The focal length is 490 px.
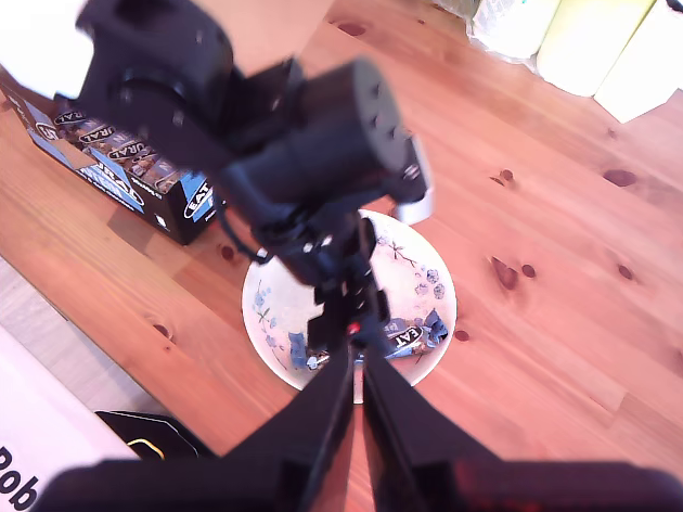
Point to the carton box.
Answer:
(115, 158)

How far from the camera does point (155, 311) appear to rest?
0.462 m

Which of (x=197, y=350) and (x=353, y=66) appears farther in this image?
(x=197, y=350)

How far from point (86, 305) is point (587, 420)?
0.467 metres

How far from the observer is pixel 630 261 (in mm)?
528

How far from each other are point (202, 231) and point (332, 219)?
0.808 feet

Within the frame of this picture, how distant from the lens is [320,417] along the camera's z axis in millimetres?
91

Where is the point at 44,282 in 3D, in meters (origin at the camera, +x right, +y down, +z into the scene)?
(-0.279, 0.025, 0.469)

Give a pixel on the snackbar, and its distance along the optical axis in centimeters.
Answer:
(414,337), 42.2 centimeters

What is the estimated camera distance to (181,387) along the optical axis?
42.7 centimetres

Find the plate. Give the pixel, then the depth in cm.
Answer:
(414,265), 49.2 cm

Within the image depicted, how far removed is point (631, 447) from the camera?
42.6cm

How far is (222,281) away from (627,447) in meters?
0.397

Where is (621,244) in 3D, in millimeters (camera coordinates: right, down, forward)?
(310, -13, 540)

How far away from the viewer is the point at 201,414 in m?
0.416

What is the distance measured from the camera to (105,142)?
0.495 metres

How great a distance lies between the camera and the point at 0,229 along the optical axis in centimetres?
49.5

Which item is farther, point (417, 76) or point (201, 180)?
point (417, 76)

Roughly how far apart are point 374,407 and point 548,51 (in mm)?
686

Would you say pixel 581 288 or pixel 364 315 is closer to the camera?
pixel 364 315
